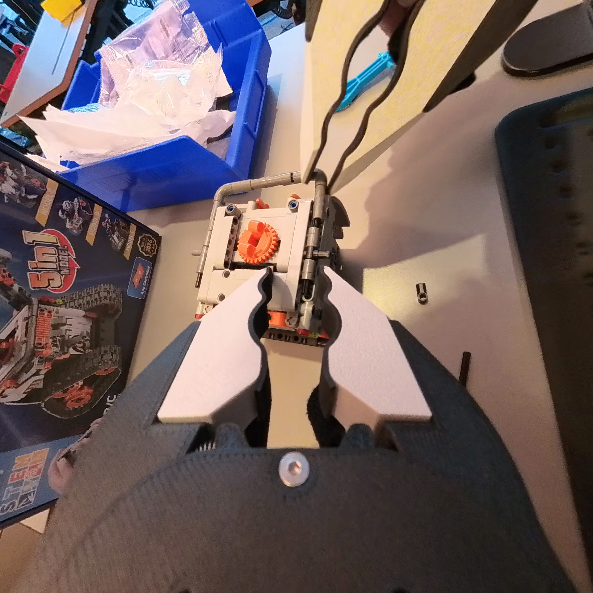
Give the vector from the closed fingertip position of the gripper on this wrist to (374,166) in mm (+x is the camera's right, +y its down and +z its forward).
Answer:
(82, -122, 110)

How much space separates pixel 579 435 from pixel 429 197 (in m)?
0.20

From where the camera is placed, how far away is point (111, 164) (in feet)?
0.91

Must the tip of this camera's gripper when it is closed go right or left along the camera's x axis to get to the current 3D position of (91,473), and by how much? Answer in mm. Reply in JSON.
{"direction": "left", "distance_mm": 43}

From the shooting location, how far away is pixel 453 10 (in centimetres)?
10.1

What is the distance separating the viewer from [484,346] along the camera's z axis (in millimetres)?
188

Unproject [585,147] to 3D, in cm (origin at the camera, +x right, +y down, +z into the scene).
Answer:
(20.8, -10.7, 17.9)

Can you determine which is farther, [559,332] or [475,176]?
[475,176]

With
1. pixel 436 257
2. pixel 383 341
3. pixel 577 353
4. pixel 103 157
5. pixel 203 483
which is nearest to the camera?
pixel 203 483

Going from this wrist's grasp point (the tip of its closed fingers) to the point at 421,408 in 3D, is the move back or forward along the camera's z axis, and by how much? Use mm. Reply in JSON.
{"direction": "back", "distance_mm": 88}

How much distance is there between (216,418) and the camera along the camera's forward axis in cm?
6.3

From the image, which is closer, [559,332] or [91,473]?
[91,473]

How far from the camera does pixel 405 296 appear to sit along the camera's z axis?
0.718 feet

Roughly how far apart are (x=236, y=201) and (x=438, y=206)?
23.3 centimetres

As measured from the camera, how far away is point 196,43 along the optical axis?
0.31 m

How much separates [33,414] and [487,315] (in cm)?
40.8

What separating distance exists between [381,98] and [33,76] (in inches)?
108.03

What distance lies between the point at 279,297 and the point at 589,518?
0.22 meters

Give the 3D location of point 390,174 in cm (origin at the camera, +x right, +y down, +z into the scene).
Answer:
(9.6, -12.3, 25.2)

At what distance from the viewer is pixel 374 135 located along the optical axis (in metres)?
0.13

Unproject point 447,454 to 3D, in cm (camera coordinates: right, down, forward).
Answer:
(3.3, 3.5, 5.5)

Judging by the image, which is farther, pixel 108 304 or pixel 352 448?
pixel 108 304

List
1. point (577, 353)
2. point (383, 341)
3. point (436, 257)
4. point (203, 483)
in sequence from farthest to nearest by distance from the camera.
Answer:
point (436, 257) → point (577, 353) → point (383, 341) → point (203, 483)

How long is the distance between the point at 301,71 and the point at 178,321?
373 mm

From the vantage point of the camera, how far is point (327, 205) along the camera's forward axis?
6.30 inches

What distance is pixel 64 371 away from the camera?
10.07 inches

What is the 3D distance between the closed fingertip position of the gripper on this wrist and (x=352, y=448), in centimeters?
10.9
